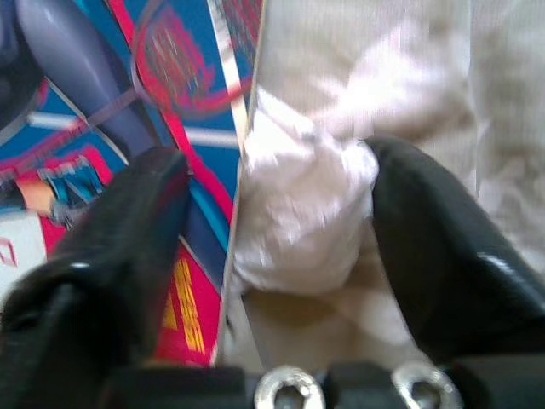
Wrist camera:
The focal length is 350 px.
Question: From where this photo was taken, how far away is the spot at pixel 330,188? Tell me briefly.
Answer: Estimated at 84mm.

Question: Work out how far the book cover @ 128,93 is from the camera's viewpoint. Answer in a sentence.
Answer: It's about 96mm away.

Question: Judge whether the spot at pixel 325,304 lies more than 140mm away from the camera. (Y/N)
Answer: N

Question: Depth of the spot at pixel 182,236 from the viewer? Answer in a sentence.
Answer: That's 95mm.

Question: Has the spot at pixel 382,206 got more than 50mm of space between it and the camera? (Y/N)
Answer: Y

